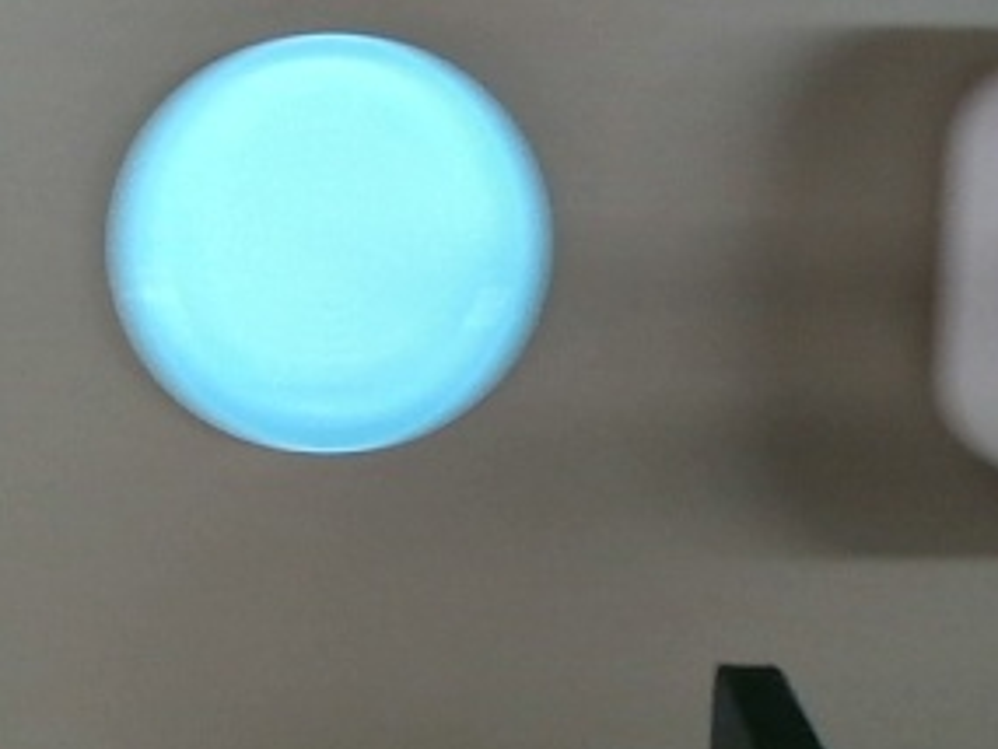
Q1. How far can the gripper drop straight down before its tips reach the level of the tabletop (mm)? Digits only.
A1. 458

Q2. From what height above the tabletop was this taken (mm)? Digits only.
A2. 617

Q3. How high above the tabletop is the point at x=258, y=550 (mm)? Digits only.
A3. 0

